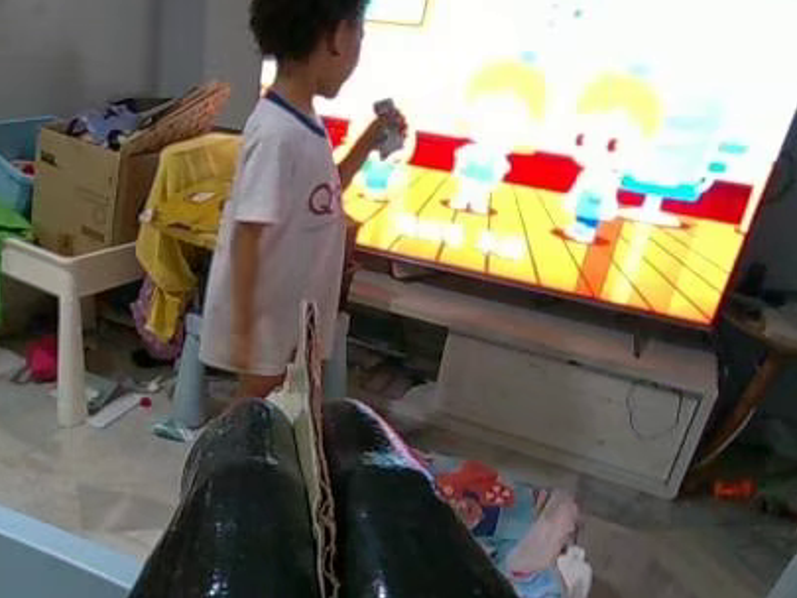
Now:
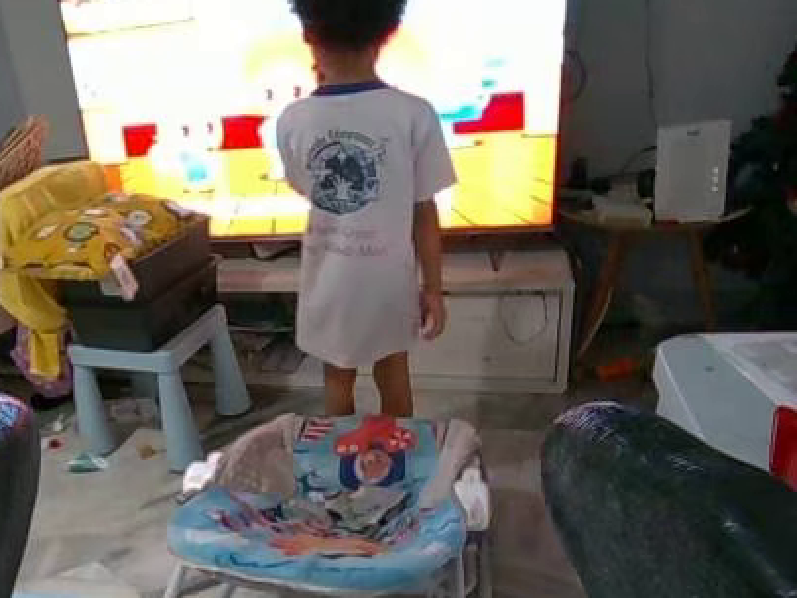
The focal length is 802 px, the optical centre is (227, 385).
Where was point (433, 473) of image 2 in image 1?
[527, 538]
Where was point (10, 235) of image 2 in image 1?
[166, 191]
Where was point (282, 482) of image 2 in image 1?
hidden
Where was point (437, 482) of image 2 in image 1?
[535, 550]
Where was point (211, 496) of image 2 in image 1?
hidden
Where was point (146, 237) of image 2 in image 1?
hidden
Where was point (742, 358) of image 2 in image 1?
out of view
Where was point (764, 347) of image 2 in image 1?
out of view
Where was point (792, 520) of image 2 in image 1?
on the gripper
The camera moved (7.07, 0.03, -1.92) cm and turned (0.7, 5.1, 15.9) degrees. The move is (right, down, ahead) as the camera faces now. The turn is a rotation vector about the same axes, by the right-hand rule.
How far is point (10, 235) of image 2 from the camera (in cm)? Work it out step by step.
Same point in image 1: (166, 191)
Lens distortion: small
Corrected for the turn = (166, 191) rotated by (-0.7, -5.1, -15.9) degrees = (44, 233)
Parallax in x = 44 - 10 = 34 px
Pixels from centre = 44 - 227 = -183 px
Depth = (focal length * move right - pixels from centre * move ahead) / parallax = (802 * 7.07 - (-183) * (-1.92)) / 34 = (5670.14 - 351.36) / 34 = 5318.78 / 34 = 156.4 cm
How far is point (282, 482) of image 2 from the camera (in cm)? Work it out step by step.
Same point in image 1: hidden, so can't triangulate
Depth ≈ 129.5 cm
